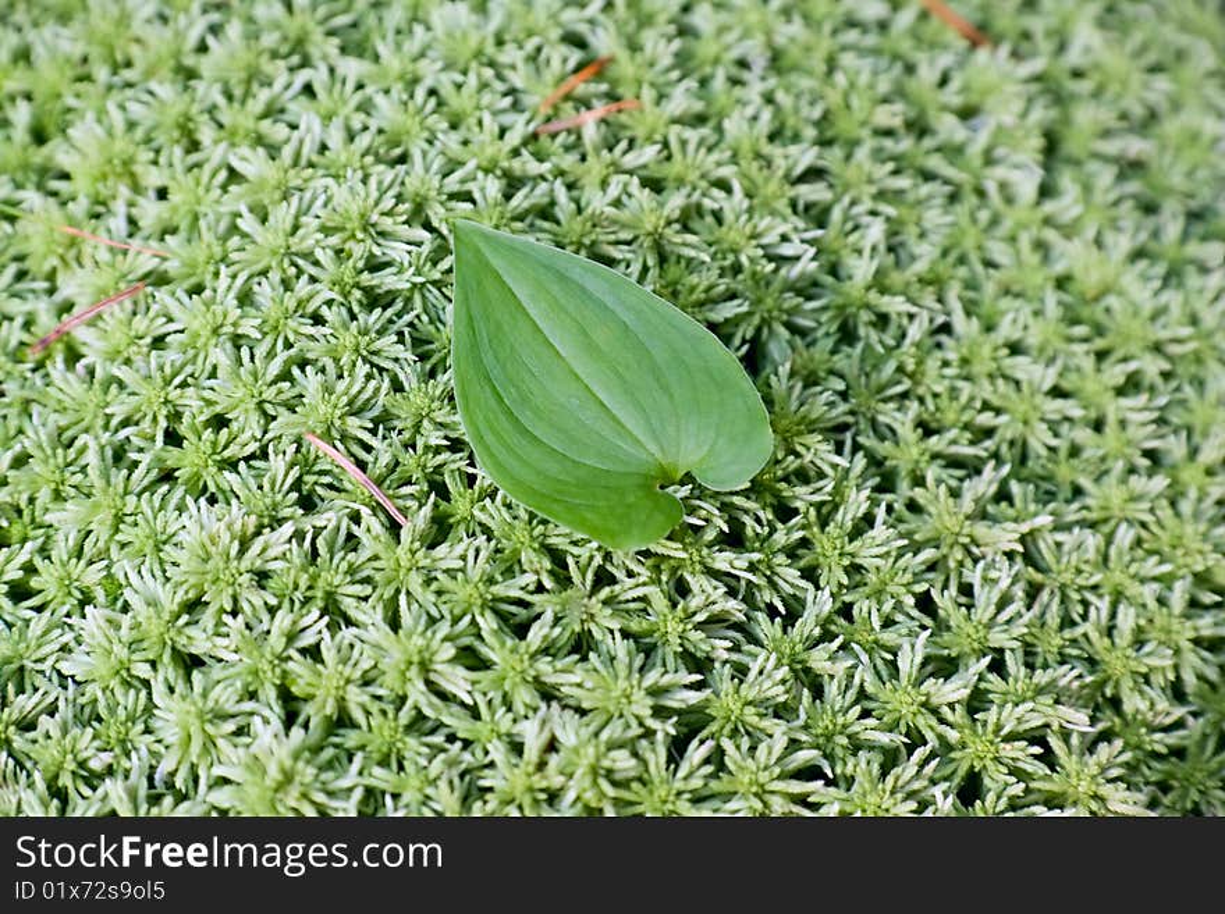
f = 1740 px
Checking: how far is the green foliage at pixel (593, 390) from my camera right now?
=> 23.0 centimetres or so.
Is the brown pine needle at pixel (84, 317) less than 10 centimetres from the camera? (Y/N)
=> N
Give the depth of the spot at (1026, 600) relative to the camera.
=> About 24.9 centimetres from the camera.
Distance of the spot at (888, 188) from camera < 63 centimetres? (Y/N)
=> Y
What's the z-distance of the spot at (103, 551) from the camera?
=> Close to 23.3 centimetres.
depth of the spot at (757, 341)
=> It's about 25.7 centimetres away.
